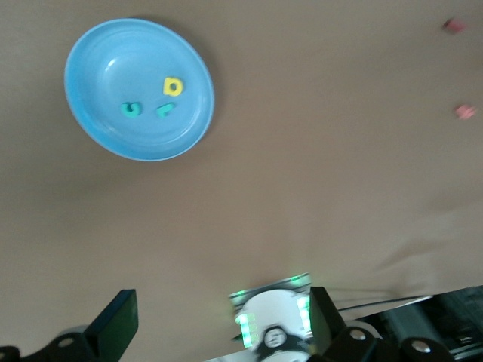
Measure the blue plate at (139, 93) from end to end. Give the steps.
Real size ~ 19.4 cm
Endpoints: (92, 136), (186, 42)
Apparent size = sqrt((186 - 92)**2 + (136 - 42)**2) = 133 px
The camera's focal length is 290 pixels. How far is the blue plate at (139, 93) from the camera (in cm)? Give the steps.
Distance = focal length * real size / apparent size = 290 * 19.4 / 133 = 42.3 cm
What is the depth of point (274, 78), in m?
0.439
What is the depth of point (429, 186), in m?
0.586
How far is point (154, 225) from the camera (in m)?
0.561
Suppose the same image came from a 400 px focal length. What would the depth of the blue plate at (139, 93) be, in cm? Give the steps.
Distance = focal length * real size / apparent size = 400 * 19.4 / 133 = 58.3 cm
